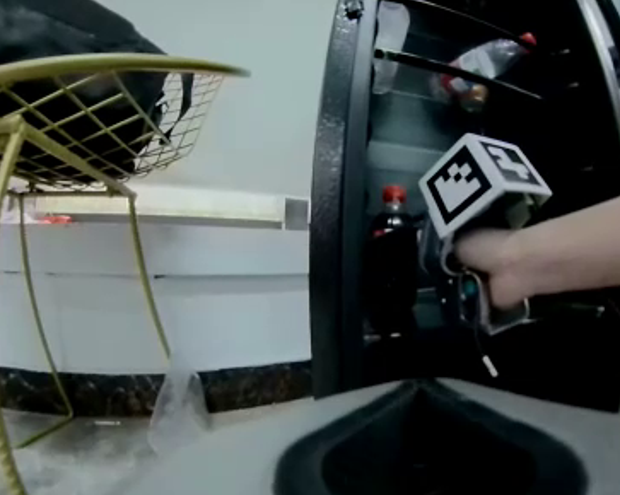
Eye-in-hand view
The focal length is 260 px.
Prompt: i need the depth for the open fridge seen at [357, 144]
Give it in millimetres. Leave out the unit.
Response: 166

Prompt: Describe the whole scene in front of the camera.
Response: A hand reaches in from the right, holding a device topped by a white cube with black square markers, in front of a dark cabinet that looks like an open fridge with bottles inside. On the left, a yellow metal frame with a mesh top holds something black, in front of a pale wall. The rounded dark tip of a gripper shows at the bottom edge.

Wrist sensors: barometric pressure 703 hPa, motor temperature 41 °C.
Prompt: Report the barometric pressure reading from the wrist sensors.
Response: The barometric pressure reading is 703 hPa.

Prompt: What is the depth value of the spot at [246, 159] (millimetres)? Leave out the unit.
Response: 759

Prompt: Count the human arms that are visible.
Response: There is one human arm visible.

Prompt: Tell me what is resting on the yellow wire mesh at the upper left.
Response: A black item, which looks like a fabric bag, is resting on the yellow wire mesh.

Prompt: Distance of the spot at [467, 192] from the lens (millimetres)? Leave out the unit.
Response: 166

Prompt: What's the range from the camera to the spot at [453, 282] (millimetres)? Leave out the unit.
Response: 202

